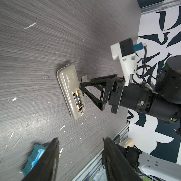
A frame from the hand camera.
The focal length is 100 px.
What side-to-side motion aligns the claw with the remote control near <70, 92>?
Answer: Left 0.8 inches.
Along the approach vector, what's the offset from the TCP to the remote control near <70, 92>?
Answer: Approx. 5.6 inches.
